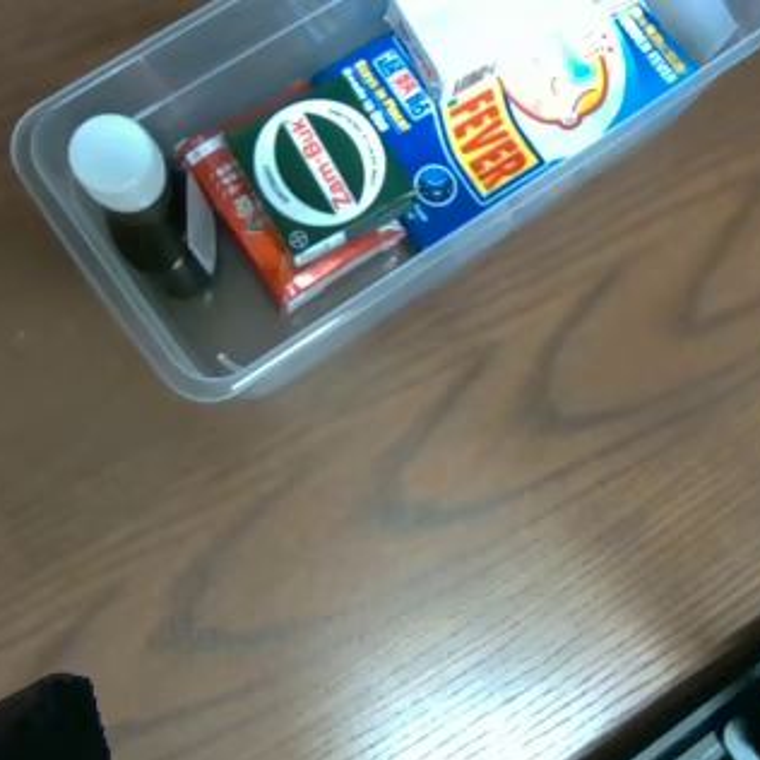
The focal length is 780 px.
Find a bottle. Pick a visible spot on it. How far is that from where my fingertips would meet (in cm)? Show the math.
Where the fingertips would meet: pixel (445, 711), depth: about 9.5 cm
Bottle: pixel (162, 227), depth: about 30.8 cm
Forward = object depth - fingertip depth = 30.8 - 9.5 = 21.3 cm
Right of the fingertips: about -11.4 cm
Down from the fingertips: about -11.6 cm
Total distance = sqrt(forward^2 + right^2 + down^2) = sqrt(21.3^2 + (-11.4)^2 + (-11.6)^2) = 26.8 cm
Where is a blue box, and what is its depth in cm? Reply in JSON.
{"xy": [477, 143], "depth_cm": 38.2}
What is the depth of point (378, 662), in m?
0.388
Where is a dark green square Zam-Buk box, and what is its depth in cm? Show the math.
Pixel: (333, 183)
Opposite edges: (287, 106), (359, 233)
Apparent span = sqrt((359 - 287)^2 + (233 - 106)^2) = 146 px
Real span: about 6.3 cm
Distance from the camera = focal length * real span / apparent span = 780 * 6.3 / 146 = 33.7 cm
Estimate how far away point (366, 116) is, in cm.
37.0
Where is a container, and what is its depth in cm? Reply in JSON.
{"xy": [224, 349], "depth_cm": 38.9}
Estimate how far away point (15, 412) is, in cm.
37.2
